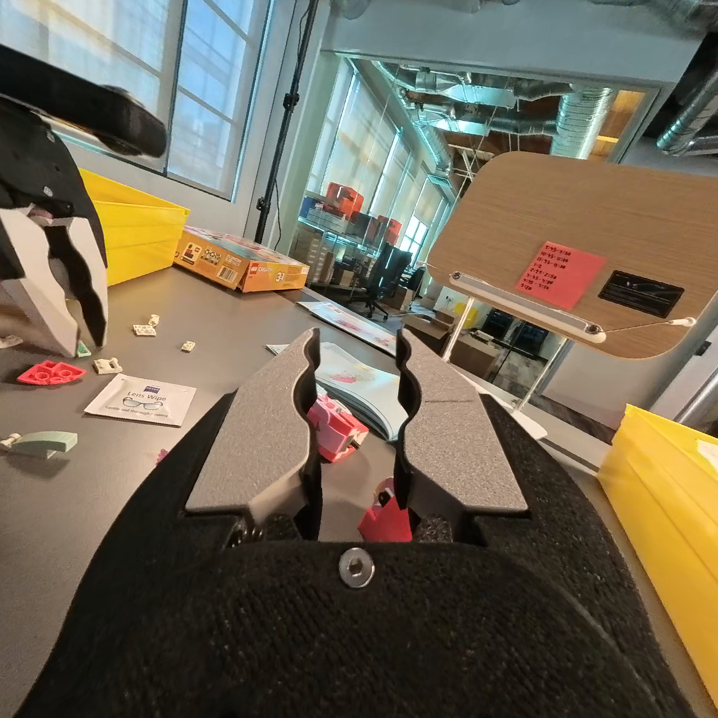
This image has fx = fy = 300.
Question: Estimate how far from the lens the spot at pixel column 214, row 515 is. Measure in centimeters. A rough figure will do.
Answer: It's roughly 6 centimeters from the lens.

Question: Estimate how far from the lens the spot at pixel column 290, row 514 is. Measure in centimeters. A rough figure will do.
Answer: It's roughly 7 centimeters from the lens.

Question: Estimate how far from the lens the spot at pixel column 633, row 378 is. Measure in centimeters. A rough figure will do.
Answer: It's roughly 326 centimeters from the lens.

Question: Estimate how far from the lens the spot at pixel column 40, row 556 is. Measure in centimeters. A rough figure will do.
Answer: It's roughly 12 centimeters from the lens.

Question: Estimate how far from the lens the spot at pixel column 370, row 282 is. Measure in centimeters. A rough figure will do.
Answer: It's roughly 404 centimeters from the lens.

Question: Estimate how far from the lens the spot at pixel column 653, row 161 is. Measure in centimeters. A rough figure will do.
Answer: It's roughly 278 centimeters from the lens.

